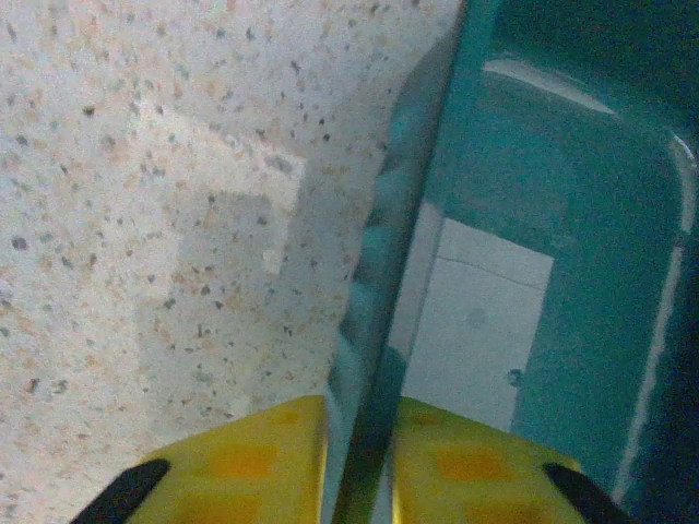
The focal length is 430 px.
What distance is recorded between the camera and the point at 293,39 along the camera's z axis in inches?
5.01

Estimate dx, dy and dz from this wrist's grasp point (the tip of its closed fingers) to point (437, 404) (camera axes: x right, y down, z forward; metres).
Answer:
(0.029, 0.015, 0.054)

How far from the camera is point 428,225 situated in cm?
7.2

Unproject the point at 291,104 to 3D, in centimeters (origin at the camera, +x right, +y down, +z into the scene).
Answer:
(-1.8, -4.8, 12.9)

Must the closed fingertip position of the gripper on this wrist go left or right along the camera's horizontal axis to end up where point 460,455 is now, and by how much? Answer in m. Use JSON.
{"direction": "right", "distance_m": 0.016}

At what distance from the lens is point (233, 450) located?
0.224 feet

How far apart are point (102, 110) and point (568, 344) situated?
0.171 m

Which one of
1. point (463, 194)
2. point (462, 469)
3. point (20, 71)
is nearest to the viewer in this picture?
point (462, 469)

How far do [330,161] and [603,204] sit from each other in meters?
0.102

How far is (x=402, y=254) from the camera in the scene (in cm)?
7.6

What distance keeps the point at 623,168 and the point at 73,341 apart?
19.1 cm

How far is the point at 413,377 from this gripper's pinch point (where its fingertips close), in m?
0.055

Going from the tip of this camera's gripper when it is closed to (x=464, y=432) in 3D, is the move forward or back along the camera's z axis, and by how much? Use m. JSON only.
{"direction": "back", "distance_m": 0.021}

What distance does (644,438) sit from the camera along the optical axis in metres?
0.167

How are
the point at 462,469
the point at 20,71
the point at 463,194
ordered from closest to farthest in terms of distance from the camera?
1. the point at 462,469
2. the point at 20,71
3. the point at 463,194

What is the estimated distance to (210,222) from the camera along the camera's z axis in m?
0.125

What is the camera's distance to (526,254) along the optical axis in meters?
0.150

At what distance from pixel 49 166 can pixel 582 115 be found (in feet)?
0.556

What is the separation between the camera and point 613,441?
166 mm

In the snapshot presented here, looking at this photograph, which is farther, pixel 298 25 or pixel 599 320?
pixel 599 320

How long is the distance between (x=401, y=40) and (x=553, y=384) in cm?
13.3

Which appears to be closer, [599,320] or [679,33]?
[679,33]

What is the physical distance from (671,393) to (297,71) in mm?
182

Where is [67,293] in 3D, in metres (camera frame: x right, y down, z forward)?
(-0.078, 0.009, 0.116)

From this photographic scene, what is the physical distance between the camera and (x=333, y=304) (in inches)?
5.42

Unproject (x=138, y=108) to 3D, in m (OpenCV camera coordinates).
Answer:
(-0.059, -0.043, 0.117)

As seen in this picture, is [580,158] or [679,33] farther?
[580,158]
